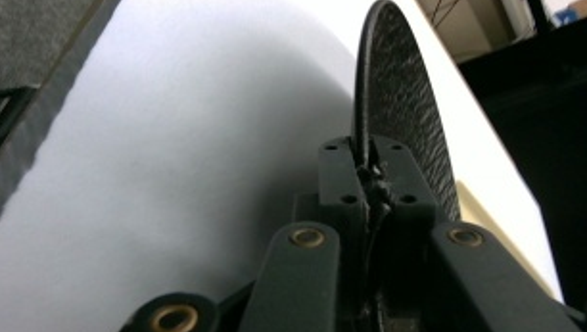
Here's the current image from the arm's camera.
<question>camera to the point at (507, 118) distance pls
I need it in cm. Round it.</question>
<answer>That's 138 cm.</answer>
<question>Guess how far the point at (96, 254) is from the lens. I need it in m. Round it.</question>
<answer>Roughly 0.11 m.</answer>
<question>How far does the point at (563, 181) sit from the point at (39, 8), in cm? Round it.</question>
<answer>That's roughly 143 cm.</answer>
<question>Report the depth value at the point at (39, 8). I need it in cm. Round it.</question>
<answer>Depth: 71 cm.</answer>
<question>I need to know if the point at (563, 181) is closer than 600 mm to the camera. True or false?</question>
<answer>false</answer>
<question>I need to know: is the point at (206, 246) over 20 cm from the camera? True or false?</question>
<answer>false</answer>
